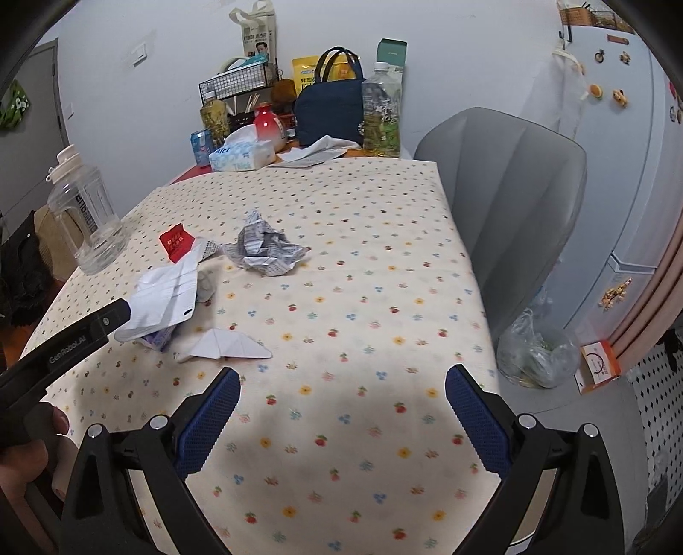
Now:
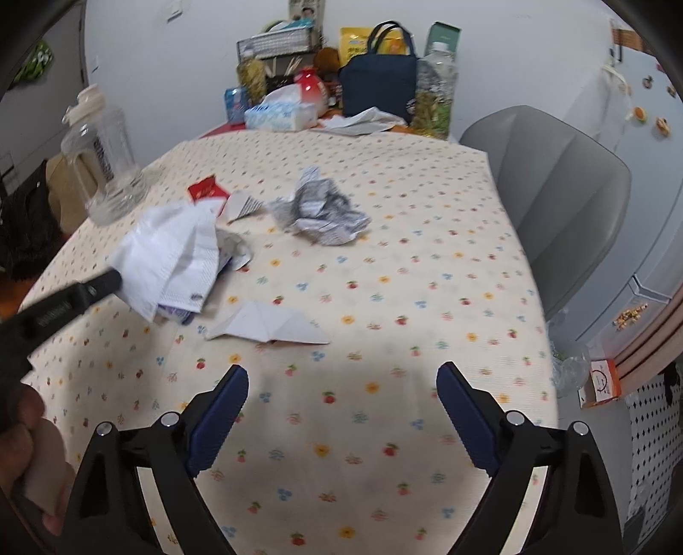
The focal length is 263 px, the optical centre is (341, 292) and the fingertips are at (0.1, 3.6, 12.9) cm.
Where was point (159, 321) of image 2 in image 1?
[143, 351]
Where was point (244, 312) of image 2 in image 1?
[204, 338]
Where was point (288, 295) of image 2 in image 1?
[240, 321]
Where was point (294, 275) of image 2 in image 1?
[246, 304]
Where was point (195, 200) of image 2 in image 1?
[167, 246]
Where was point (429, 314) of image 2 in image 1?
[358, 325]
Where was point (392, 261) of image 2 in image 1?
[328, 282]
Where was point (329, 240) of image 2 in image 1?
[273, 272]
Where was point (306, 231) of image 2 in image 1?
[253, 266]
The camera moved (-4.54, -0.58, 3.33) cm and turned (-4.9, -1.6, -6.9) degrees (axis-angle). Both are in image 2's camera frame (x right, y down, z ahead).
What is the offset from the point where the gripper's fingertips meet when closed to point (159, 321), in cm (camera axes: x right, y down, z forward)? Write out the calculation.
Same point in image 1: (143, 351)
Lens distortion: too large to triangulate
Depth by eye: about 17.1 cm
Right of the camera: about -14.5 cm
Down from the camera: about 2.3 cm
Offset = (right, down, depth) - fingertips = (-14.5, 2.3, 17.1) - (0.1, 3.6, 12.9) = (-14.6, -1.3, 4.2) cm
If I closed now, would that point be between the fingertips? no
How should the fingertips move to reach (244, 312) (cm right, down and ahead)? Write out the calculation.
Same point in image 1: (204, 338)
Lens distortion: too large to triangulate
Depth by eye: about 17.5 cm
Right of the camera: about -6.8 cm
Down from the camera: about 1.4 cm
Offset = (right, down, depth) - fingertips = (-6.8, 1.4, 17.5) - (0.1, 3.6, 12.9) = (-6.9, -2.2, 4.6) cm
If I closed now, would that point be between the fingertips? no
